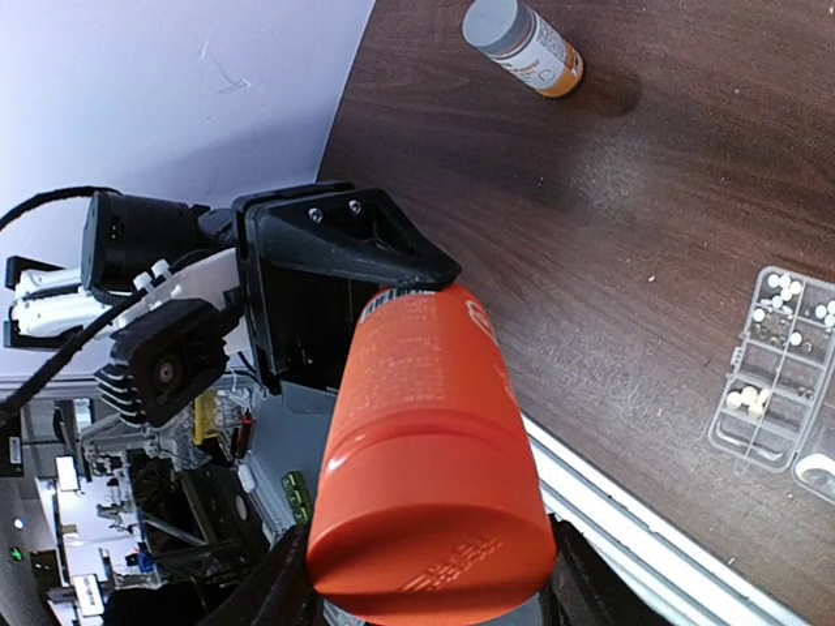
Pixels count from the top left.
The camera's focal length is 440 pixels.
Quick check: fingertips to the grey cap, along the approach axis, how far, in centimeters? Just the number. 26.8
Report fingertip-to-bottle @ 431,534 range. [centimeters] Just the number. 2.8
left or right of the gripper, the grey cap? right
